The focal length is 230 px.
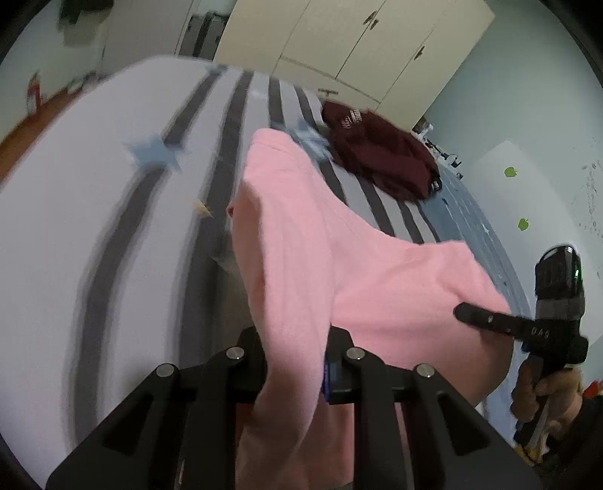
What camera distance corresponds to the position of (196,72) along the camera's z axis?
0.522 metres

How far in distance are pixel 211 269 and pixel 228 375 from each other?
0.177m

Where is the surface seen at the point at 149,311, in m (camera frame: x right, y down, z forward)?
(-0.136, 0.059, 0.174)

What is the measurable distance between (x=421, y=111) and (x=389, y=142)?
5.038 ft

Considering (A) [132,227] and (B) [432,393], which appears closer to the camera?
(B) [432,393]

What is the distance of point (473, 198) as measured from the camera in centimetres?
121.6

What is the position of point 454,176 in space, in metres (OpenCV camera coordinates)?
(1.058, -0.473, 1.251)

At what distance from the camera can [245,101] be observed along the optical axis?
499mm

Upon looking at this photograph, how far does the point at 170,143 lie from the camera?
305mm

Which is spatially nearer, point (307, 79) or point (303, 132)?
point (303, 132)

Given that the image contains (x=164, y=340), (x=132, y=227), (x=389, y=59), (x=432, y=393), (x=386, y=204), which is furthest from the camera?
(x=389, y=59)

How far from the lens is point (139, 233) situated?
20.8 cm

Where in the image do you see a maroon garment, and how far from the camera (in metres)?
(381, 155), 0.495 metres

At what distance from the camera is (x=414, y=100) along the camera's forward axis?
1.403 m

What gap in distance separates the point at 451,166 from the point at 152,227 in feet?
5.910

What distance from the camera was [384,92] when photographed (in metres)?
1.362

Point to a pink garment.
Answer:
(339, 264)

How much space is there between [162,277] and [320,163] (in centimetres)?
36.5

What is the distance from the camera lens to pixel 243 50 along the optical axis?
3.392ft

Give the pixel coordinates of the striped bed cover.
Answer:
[75, 245]
